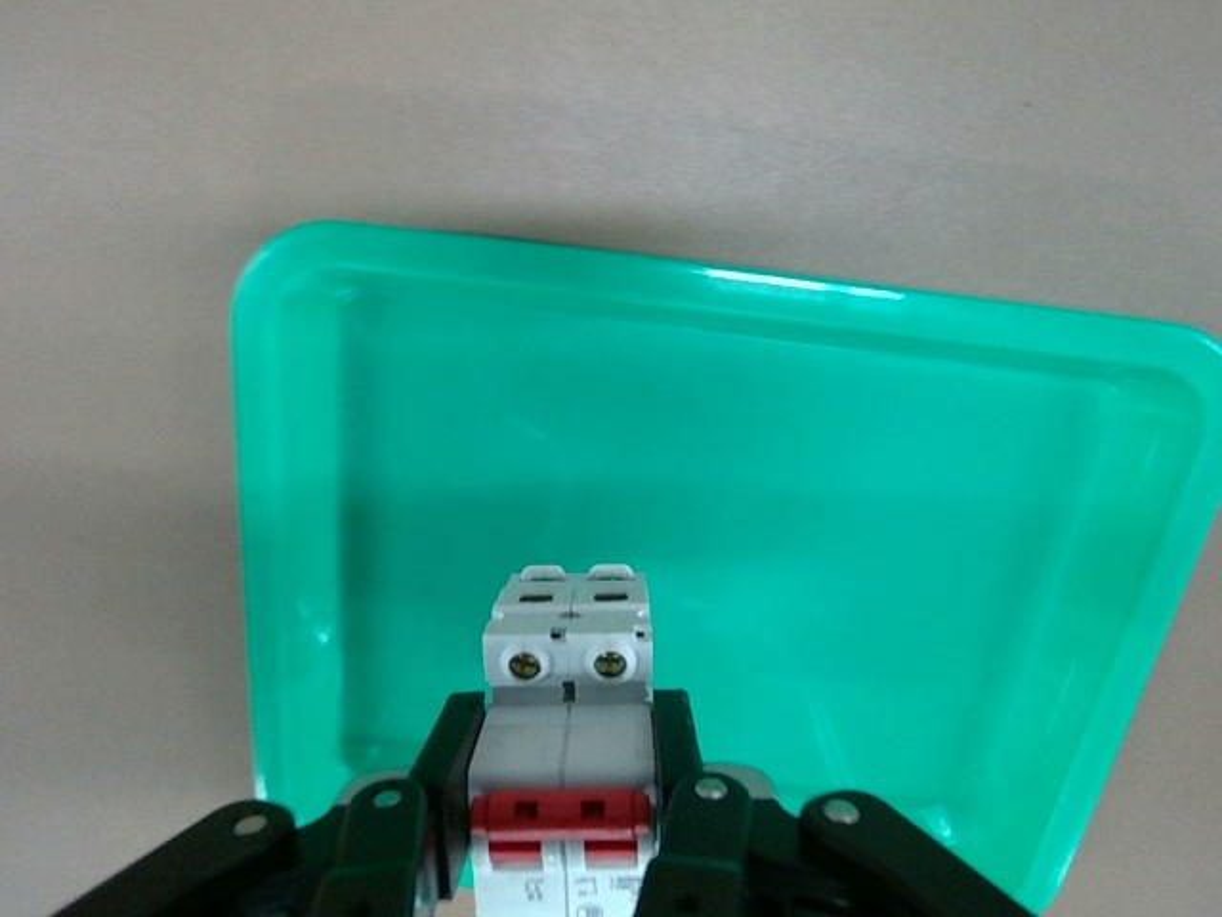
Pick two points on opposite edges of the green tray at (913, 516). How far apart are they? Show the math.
Physical size ≈ 33.0 cm
Edges: (243, 509), (1169, 623)
Size in pixels = √((1169 - 243)² + (623 - 509)²) = 933 px
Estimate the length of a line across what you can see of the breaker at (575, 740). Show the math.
Physical size ≈ 3.3 cm
Edges: (478, 740), (653, 740)
Size in pixels = 653 - 478 = 175 px
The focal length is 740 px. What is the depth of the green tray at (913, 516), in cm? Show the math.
Depth = focal length × physical size / size in pixels = 740 × 33.0 / 933 = 26.2 cm
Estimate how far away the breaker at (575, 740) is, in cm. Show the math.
Depth = focal length × physical size / size in pixels = 740 × 3.3 / 175 = 14.0 cm
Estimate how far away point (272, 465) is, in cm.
25.4
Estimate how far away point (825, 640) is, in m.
0.300
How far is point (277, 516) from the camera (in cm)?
26.1
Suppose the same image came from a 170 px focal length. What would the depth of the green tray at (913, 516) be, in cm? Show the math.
Depth = focal length × physical size / size in pixels = 170 × 33.0 / 933 = 6.0 cm
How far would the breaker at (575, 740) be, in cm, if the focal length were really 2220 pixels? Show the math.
Depth = focal length × physical size / size in pixels = 2220 × 3.3 / 175 = 41.9 cm
